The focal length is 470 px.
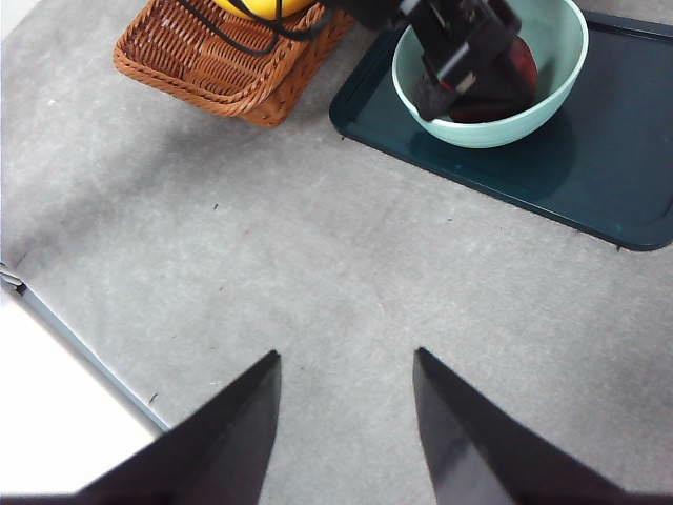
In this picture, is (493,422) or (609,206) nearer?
(493,422)

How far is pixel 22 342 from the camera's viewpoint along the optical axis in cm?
41.3

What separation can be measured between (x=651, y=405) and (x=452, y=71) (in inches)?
8.15

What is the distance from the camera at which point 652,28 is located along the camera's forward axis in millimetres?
331

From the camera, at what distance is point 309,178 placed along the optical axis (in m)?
0.383

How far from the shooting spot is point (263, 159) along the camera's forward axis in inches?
16.05

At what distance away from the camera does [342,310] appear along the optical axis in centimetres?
32.7

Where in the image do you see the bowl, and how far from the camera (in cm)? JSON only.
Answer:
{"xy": [498, 133], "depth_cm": 28.9}

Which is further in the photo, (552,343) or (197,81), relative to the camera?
(197,81)

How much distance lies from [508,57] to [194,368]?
0.968ft

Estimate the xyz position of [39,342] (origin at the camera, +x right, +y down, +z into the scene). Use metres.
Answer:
(-0.261, 0.078, 0.407)

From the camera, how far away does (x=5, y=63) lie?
0.624 metres

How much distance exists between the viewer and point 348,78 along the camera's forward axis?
0.406 metres

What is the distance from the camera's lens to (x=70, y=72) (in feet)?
1.843

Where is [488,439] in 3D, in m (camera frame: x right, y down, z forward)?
(0.024, 0.031, 0.079)

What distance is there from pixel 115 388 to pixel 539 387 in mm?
303

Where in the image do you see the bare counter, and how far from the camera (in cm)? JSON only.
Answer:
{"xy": [315, 263], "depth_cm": 34.9}

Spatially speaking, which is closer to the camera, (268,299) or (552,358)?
(552,358)

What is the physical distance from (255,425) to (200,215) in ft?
1.093
